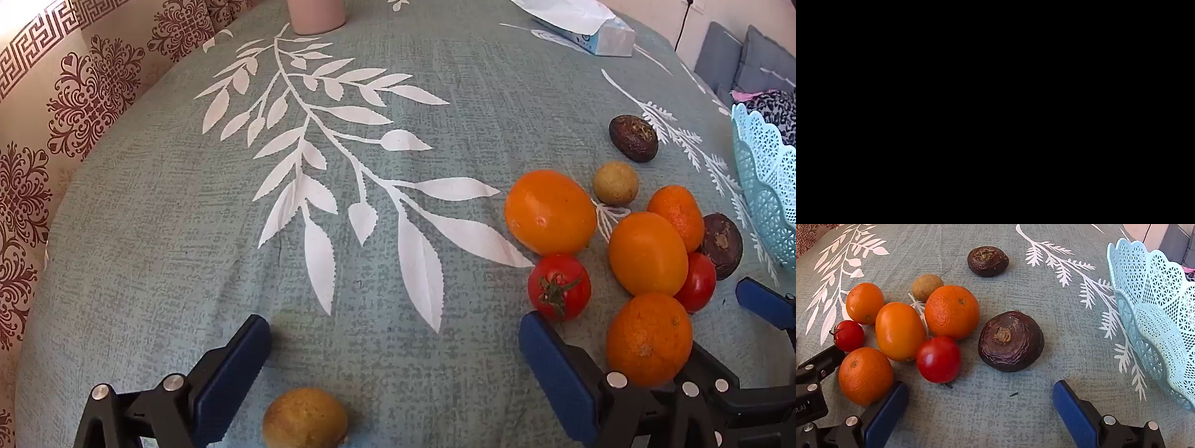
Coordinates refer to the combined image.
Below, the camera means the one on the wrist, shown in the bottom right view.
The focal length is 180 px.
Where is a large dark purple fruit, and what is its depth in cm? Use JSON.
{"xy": [1010, 341], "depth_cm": 10.5}
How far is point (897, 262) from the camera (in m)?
0.192
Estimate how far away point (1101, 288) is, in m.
0.164
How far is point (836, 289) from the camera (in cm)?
17.4
